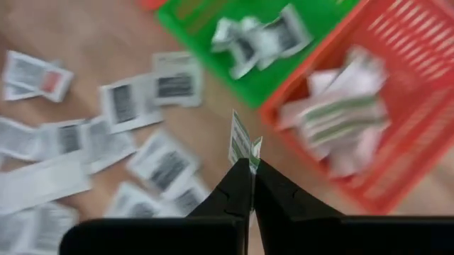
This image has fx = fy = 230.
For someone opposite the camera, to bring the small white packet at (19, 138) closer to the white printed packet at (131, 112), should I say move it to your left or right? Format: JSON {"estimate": "left"}
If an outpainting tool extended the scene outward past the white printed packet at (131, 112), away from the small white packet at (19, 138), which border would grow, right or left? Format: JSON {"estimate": "right"}
